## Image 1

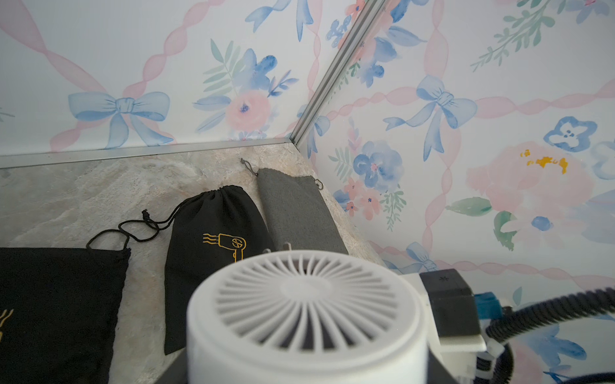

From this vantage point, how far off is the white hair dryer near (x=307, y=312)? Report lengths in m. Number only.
0.066

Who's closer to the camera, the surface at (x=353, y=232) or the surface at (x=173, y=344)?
surface at (x=173, y=344)

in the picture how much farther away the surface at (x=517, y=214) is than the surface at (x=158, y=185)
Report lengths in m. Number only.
0.073

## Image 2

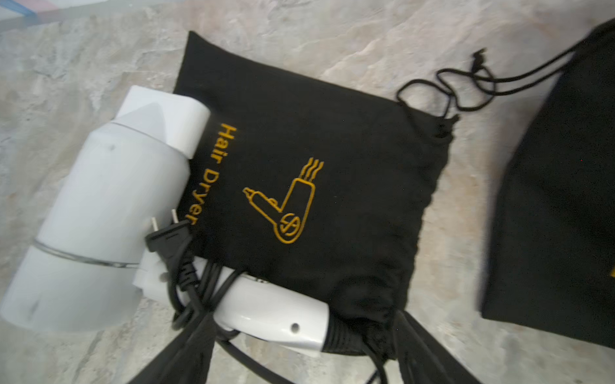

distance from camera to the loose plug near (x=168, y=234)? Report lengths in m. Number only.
0.141

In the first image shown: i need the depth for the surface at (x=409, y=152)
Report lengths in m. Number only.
0.597

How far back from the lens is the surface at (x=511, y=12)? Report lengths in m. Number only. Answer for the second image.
0.219

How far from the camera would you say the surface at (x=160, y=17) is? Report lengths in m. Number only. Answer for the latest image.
0.238

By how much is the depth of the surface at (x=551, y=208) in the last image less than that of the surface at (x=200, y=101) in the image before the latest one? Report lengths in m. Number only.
0.319

